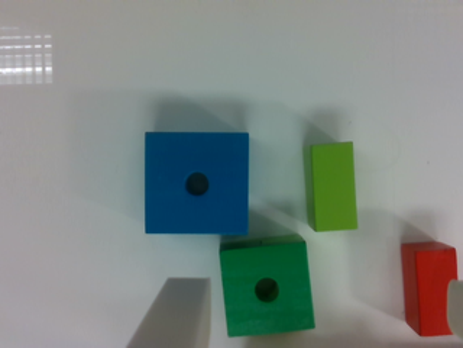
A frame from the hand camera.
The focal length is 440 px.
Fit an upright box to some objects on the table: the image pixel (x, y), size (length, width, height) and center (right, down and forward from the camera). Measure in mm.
1. blue block: [197, 183]; [69, 69, 29]; [-24, 6, 313] mm
2. green block with hole: [266, 283]; [63, 59, 29]; [24, 77, 317] mm

